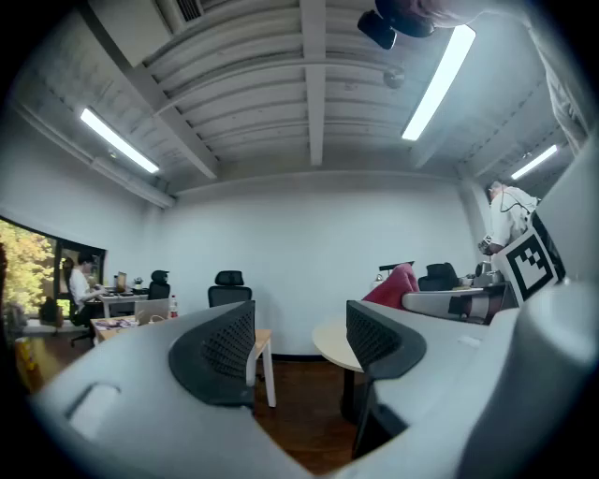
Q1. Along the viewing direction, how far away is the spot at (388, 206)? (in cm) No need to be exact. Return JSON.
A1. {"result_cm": 189}

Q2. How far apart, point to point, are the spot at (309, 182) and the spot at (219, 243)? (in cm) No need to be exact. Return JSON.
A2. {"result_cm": 162}

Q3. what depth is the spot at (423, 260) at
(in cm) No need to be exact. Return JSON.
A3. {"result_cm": 171}

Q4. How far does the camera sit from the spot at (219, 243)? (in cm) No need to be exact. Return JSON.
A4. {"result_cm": 194}

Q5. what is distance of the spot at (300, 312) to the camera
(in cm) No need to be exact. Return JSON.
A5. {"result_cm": 171}

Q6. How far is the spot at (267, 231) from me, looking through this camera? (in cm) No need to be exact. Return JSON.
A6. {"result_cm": 192}

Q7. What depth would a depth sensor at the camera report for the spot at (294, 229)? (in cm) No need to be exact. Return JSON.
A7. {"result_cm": 191}

